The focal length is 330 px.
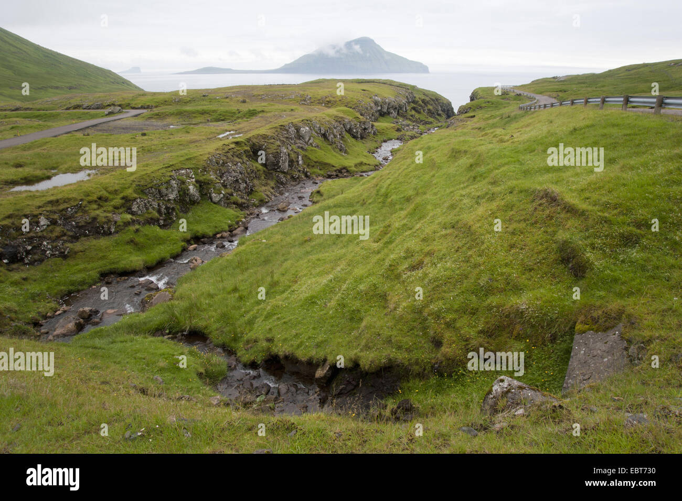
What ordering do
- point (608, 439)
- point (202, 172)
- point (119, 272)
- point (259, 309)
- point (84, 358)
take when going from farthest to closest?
point (202, 172)
point (119, 272)
point (259, 309)
point (84, 358)
point (608, 439)

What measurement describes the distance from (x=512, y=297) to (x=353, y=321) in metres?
11.1

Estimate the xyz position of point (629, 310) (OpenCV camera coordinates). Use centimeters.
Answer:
(1339, 280, 1526)

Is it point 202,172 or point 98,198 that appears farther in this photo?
point 202,172

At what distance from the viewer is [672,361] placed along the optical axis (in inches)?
508

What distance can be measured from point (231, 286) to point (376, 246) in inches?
679

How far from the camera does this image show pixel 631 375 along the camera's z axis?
13.1 meters

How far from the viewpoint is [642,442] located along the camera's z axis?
9.16 meters

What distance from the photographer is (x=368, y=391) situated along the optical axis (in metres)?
20.7

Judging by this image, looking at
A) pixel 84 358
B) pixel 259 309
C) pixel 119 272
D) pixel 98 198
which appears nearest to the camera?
pixel 84 358

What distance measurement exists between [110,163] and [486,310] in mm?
74851

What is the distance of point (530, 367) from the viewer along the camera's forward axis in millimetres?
16578

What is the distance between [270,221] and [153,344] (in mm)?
36239

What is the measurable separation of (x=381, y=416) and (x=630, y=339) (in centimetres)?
1197

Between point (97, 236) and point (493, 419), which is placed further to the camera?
point (97, 236)

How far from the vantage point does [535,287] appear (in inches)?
754

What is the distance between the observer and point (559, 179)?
26.1 metres

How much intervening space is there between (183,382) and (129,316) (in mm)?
13936

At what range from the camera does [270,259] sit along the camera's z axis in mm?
42969

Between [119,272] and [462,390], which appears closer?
[462,390]

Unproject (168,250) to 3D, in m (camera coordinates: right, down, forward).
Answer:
(-26.09, 0.00, 49.81)

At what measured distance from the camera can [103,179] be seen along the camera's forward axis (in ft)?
187

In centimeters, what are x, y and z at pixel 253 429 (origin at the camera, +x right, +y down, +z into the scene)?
(-366, 745, 1371)
